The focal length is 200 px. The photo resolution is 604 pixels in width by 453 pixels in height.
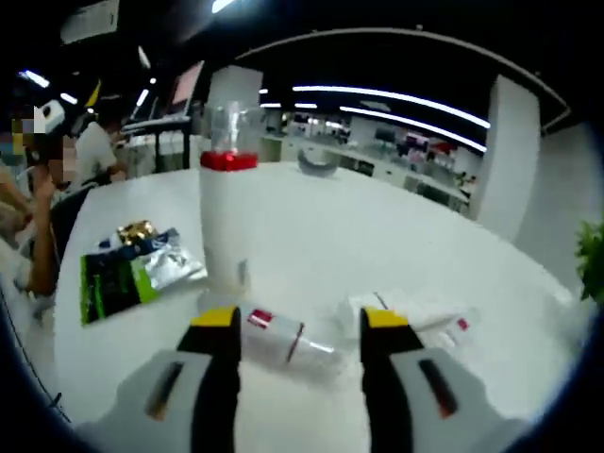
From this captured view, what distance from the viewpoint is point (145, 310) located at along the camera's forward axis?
0.410ft

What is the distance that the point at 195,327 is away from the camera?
81mm

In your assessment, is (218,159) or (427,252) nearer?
(218,159)

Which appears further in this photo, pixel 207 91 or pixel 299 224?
pixel 207 91

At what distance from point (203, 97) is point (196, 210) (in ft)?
17.946

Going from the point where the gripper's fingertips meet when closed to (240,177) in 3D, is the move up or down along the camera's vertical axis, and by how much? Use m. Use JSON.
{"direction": "up", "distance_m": 0.087}

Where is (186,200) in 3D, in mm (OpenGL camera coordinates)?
(-233, 48, -355)

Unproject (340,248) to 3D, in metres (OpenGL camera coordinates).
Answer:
(0.061, -0.037, -0.298)

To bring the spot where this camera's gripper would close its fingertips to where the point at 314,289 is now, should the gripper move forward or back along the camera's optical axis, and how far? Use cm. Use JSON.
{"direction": "forward", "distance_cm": 8.0}

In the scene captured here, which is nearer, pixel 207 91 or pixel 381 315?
pixel 381 315

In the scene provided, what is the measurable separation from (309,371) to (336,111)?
565.3 cm

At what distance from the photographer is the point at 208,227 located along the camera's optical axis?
0.140 metres

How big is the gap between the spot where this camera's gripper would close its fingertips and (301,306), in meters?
0.061

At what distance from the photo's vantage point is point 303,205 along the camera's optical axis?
440 millimetres

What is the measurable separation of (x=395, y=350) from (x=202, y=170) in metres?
0.155

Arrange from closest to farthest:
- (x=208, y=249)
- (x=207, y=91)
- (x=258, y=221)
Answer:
(x=208, y=249) → (x=258, y=221) → (x=207, y=91)

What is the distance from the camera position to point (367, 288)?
0.221 metres

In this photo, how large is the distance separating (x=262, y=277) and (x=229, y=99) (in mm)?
5007

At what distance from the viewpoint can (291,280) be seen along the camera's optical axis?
0.215 meters

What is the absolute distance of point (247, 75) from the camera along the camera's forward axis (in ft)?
12.357

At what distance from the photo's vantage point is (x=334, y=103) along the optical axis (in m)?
4.619

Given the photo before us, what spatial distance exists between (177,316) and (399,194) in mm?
878

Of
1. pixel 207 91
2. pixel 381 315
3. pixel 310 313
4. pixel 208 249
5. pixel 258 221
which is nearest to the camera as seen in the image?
pixel 381 315

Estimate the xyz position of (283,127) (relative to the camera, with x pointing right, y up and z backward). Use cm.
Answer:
(-49.6, 282.2, -530.5)

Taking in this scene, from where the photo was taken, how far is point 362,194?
0.635 meters

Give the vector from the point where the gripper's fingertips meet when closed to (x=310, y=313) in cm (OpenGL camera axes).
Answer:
(-0.1, -3.0, -4.8)
